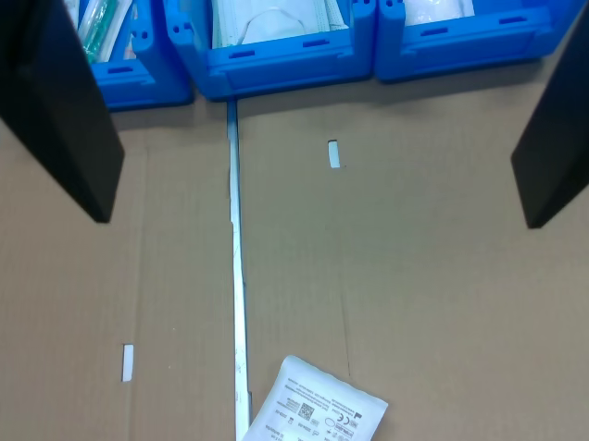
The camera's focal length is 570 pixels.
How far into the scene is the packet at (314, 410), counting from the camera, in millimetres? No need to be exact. 371 mm
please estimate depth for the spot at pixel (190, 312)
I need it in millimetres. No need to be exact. 437 mm
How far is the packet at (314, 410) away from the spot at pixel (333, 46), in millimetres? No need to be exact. 274 mm
